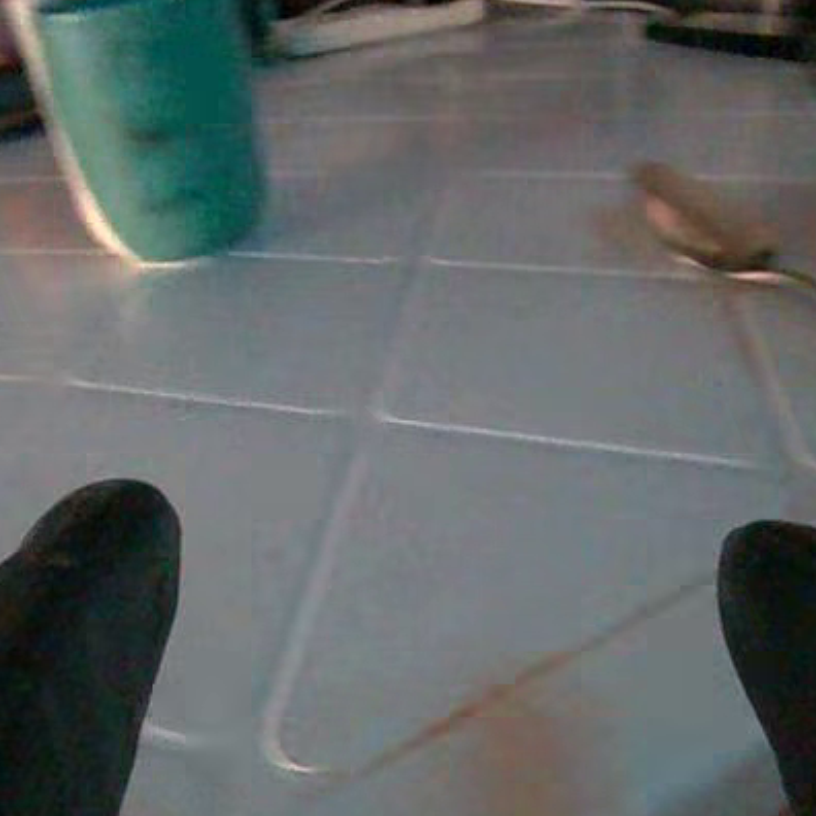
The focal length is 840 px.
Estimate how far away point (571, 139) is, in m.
0.437
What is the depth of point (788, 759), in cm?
8.7
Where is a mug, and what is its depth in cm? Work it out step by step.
Location: (147, 116)
Opposite edges: (49, 132), (255, 113)
Span in pixels = sqrt((255 - 49)**2 + (132 - 113)**2) = 207 px
True span ~ 7.8 cm
Distance = focal length * true span / span in pixels = 840 * 7.8 / 207 = 31.7 cm
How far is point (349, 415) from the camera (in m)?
0.239
